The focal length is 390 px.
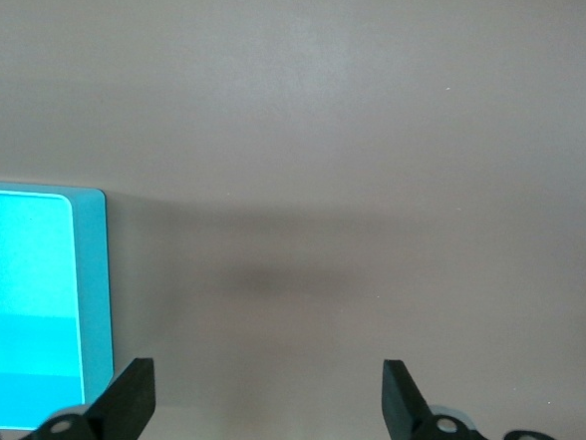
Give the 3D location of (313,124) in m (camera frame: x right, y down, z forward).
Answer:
(0.028, -0.129, 0.522)

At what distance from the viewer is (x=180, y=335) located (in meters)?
0.592

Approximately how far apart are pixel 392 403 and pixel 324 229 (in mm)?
423

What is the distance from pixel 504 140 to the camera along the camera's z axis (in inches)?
20.72

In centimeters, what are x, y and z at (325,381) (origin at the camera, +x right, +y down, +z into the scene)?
(5.1, 25.7, 61.0)

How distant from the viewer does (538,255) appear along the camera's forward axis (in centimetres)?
56.3

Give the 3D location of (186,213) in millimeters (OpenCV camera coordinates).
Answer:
(-151, -10, 549)

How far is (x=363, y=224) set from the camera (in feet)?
1.814

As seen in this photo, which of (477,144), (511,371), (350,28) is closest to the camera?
(350,28)

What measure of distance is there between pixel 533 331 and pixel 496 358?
0.228 ft

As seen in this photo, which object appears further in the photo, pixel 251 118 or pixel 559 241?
pixel 559 241

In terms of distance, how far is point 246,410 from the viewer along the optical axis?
0.622 metres

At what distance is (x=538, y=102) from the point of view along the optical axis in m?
0.515

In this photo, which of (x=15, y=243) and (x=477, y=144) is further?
(x=15, y=243)

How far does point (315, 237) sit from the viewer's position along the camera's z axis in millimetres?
557

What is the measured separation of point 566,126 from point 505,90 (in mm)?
101

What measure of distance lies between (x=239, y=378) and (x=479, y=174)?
47.3 centimetres

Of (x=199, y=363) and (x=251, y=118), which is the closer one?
(x=251, y=118)

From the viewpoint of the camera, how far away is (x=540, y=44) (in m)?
0.499

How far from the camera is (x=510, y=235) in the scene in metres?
0.556

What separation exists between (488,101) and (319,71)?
0.759 ft

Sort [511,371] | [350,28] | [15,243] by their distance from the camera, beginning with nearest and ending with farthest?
[350,28] < [15,243] < [511,371]
